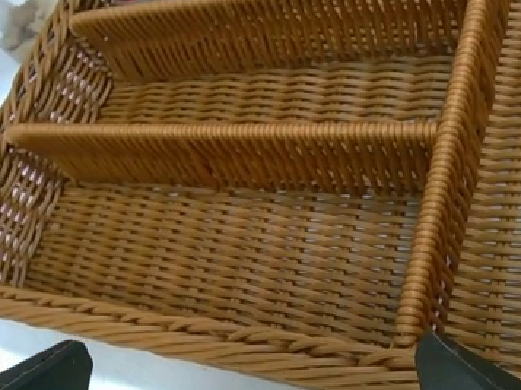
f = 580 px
**Question:** How far away along the pointing direction is the brown wicker tray at 313,288 from the gripper fingertips?
**Answer:** Roughly 90 mm ahead of the tips.

**Question:** Check: the brown wicker tray at 313,288 lies to the left of the end effector?
**Answer:** No.

